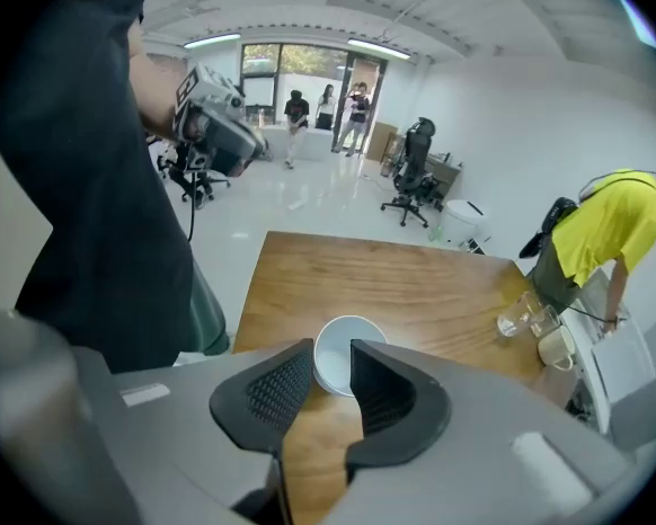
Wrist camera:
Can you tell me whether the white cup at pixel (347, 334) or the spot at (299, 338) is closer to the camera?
The white cup at pixel (347, 334)
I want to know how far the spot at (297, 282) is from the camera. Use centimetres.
Around 31.8 centimetres
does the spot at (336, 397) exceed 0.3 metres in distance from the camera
No
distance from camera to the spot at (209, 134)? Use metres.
Around 0.168 metres
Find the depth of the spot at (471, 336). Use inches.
Around 11.0 inches
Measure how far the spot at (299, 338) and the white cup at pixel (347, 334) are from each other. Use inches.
Around 3.8 inches
